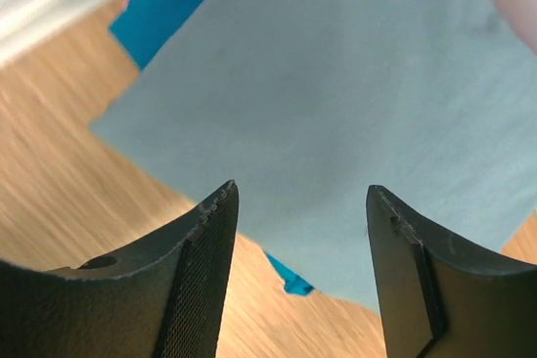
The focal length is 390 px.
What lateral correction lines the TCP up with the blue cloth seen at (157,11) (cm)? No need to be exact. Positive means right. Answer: -8
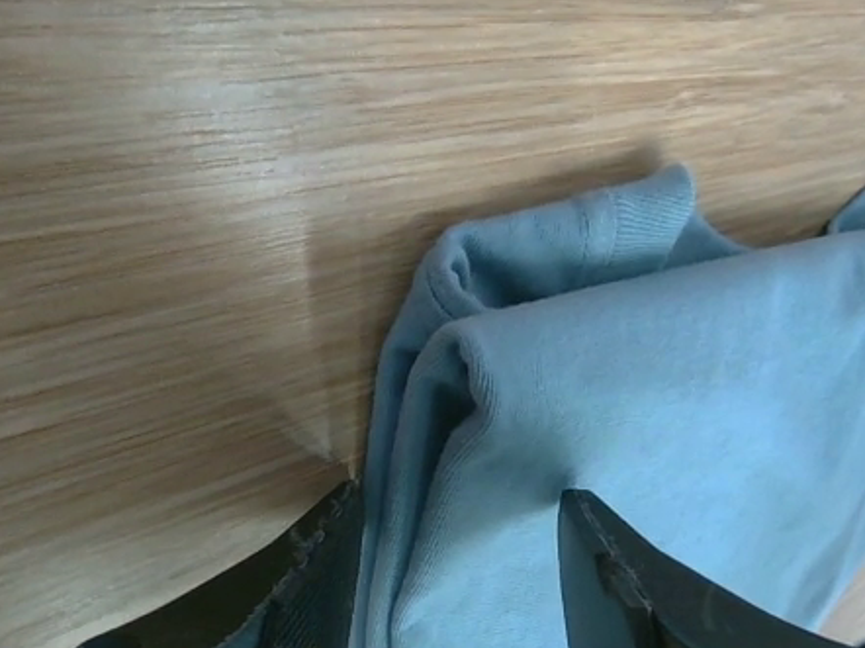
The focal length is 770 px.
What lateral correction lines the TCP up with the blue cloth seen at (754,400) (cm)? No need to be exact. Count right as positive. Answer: 7
